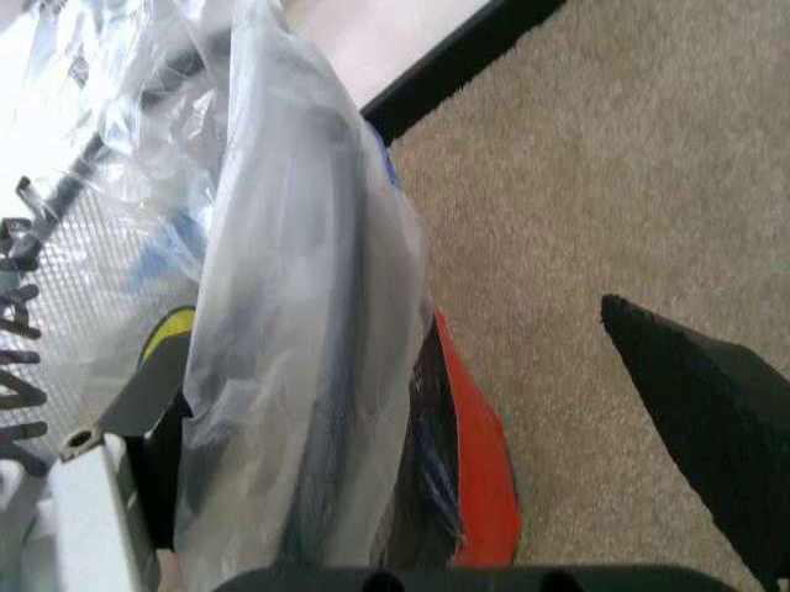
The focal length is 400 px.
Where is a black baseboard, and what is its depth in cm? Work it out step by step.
Position in the image: (489, 33)
Edge pixels: (448, 39), (476, 73)
Size in pixels = √((476 - 448)² + (73 - 39)²) = 44 px
Actual size ≈ 4.5 cm
Distance from the camera = focal length × actual size / size in pixels = 400 × 4.5 / 44 = 40.9 cm
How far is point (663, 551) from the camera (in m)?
0.25
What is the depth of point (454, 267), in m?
0.39
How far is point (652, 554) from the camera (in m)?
0.25
